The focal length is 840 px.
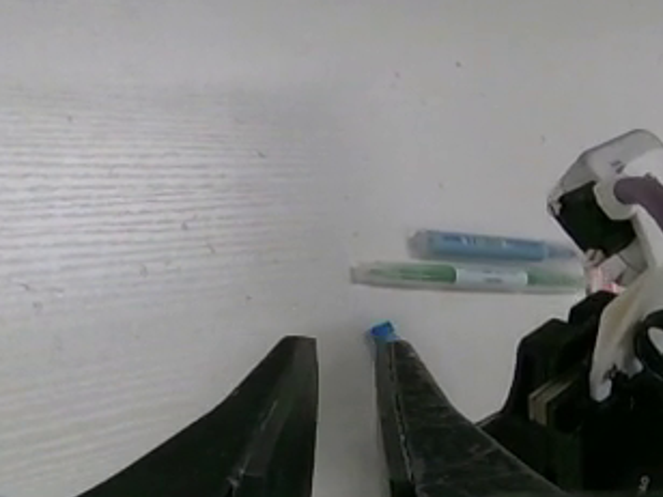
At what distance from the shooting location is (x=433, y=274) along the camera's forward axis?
1.291 ft

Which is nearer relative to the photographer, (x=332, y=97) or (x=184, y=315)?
(x=184, y=315)

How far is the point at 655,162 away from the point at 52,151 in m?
0.212

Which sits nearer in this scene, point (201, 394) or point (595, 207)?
point (595, 207)

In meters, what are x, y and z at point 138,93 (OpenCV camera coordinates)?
(-0.076, -0.062, 0.341)

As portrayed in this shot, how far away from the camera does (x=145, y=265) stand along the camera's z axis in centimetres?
32.5

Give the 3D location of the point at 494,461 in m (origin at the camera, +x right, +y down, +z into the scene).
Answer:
(0.017, 0.022, 0.088)

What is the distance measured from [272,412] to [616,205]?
0.553 feet

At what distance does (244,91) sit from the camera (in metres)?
0.368

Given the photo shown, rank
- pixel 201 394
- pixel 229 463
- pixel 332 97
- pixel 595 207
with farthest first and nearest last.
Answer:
pixel 332 97 → pixel 201 394 → pixel 595 207 → pixel 229 463

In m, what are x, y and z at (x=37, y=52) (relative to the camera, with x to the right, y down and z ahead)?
(-0.110, -0.073, 0.322)

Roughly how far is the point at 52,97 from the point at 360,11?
0.163m

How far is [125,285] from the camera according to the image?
1.047 feet

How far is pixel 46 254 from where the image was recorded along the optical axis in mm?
306

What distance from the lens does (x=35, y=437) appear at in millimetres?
289

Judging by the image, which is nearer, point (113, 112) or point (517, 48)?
point (113, 112)

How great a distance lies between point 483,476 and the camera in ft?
0.272

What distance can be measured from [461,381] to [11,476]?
0.662 ft

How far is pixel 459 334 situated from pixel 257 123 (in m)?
0.137

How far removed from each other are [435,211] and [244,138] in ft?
0.344

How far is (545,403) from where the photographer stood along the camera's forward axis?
0.263 metres

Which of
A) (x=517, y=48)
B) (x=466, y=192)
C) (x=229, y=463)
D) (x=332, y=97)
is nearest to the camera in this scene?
(x=229, y=463)

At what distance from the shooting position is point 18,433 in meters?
0.286
